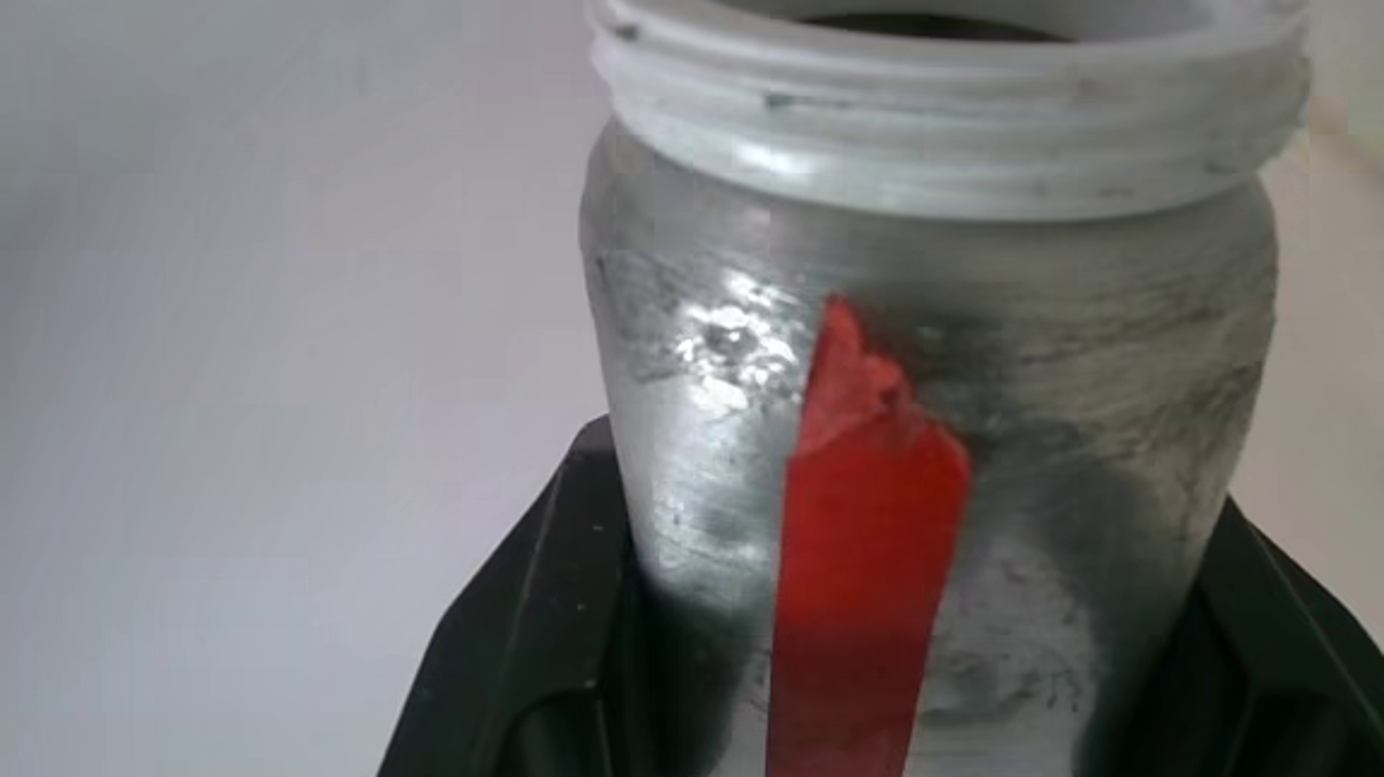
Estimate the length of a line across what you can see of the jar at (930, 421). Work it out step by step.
Actual span ≈ 4.2 cm
Edges: (607, 400), (1243, 442)
Apparent span = √((1243 - 607)² + (442 - 400)²) = 637 px
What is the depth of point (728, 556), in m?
0.06
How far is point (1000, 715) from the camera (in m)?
0.06
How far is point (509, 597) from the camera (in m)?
0.07
